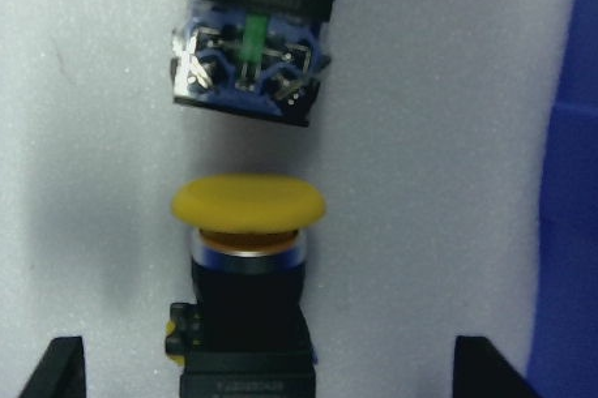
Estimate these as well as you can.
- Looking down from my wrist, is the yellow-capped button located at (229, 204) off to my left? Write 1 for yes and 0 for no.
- 1
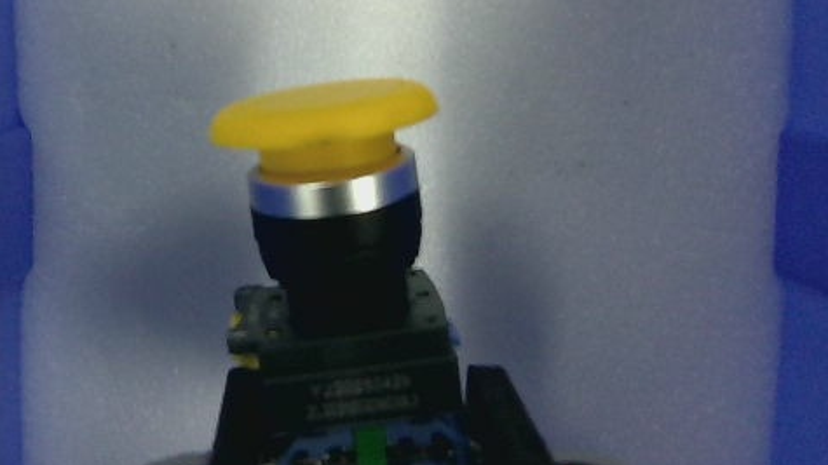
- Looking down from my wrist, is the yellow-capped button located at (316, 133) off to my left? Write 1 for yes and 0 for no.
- 1
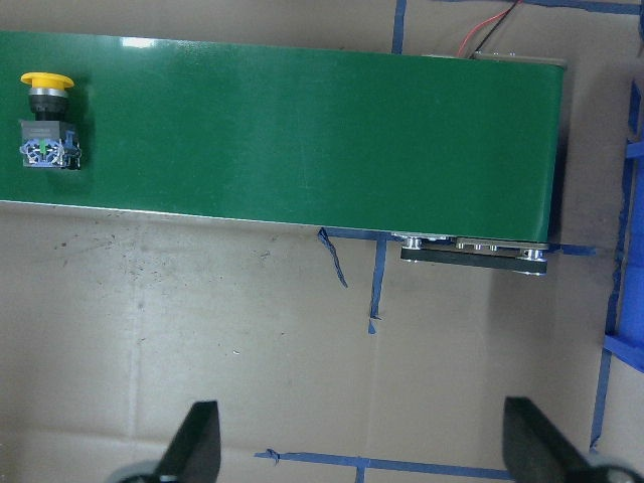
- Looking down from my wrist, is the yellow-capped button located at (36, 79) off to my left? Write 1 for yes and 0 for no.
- 1
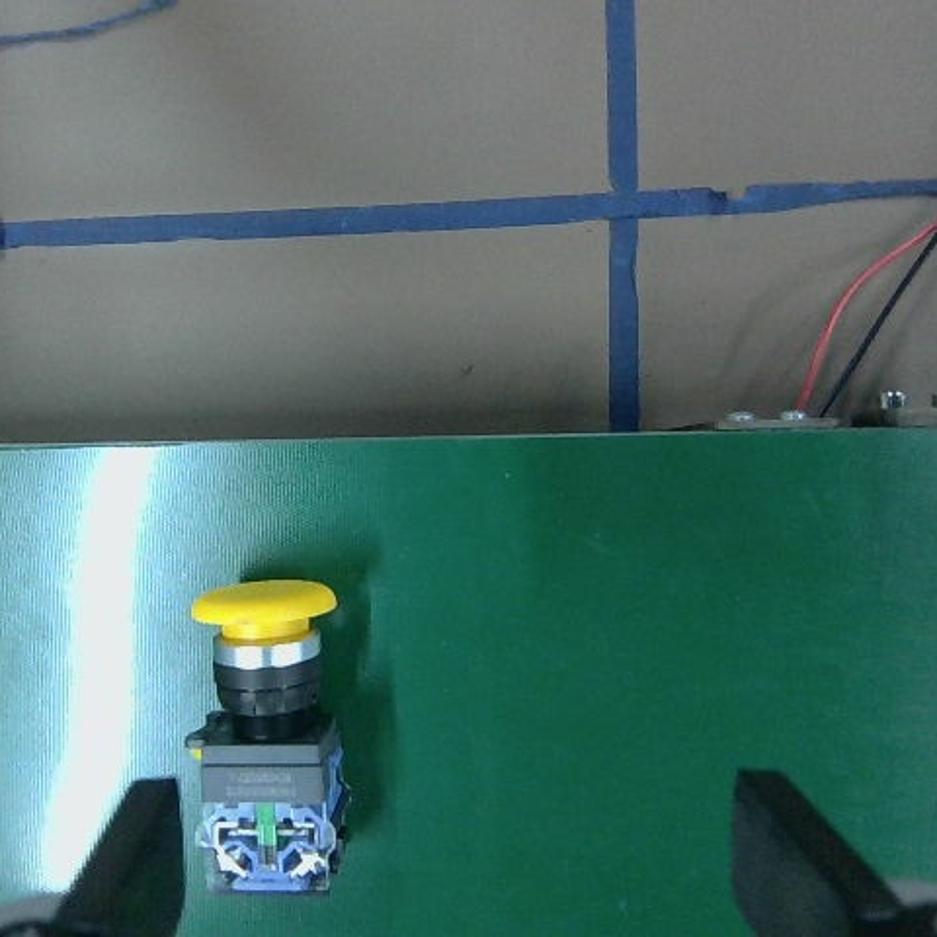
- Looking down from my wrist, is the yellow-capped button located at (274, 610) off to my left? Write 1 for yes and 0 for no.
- 1
